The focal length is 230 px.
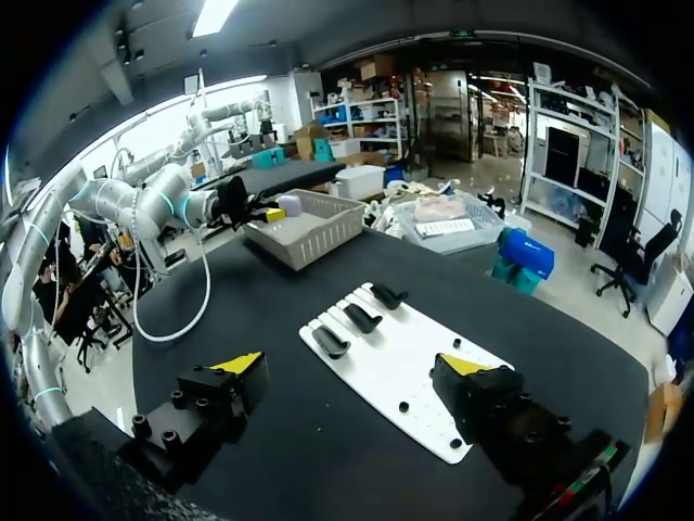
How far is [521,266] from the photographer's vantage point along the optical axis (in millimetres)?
1057

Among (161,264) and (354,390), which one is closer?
(354,390)

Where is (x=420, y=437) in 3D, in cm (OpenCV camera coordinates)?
(7.8, 18.8, 20.3)

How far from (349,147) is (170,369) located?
314.0cm

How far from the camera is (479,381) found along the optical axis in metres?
0.069

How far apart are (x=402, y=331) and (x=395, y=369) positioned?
0.065 meters

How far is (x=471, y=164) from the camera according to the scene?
4.243 metres

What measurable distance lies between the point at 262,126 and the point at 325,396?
1.568m

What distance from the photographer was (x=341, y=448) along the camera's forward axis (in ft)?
0.687

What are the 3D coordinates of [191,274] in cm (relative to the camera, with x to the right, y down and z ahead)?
(-47.1, 0.4, 55.5)

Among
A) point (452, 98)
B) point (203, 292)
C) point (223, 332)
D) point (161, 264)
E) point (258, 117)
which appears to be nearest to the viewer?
point (223, 332)

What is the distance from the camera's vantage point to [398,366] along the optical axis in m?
0.285

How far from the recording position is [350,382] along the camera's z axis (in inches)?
10.84

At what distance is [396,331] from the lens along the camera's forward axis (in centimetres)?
33.2

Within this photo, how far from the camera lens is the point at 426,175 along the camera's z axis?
11.633 ft

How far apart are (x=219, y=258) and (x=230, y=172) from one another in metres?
2.733

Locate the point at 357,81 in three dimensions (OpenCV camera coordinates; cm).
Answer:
(10.1, -338.9, 302.4)

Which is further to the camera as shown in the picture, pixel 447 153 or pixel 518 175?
pixel 447 153

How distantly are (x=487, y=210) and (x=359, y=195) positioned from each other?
124.3 cm

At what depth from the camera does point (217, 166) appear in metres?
2.563

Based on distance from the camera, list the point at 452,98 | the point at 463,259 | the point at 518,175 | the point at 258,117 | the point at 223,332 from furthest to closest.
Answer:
the point at 452,98 > the point at 518,175 > the point at 258,117 > the point at 463,259 > the point at 223,332

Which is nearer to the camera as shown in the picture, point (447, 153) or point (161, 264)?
point (161, 264)

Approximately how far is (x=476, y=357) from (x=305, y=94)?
5.565 m
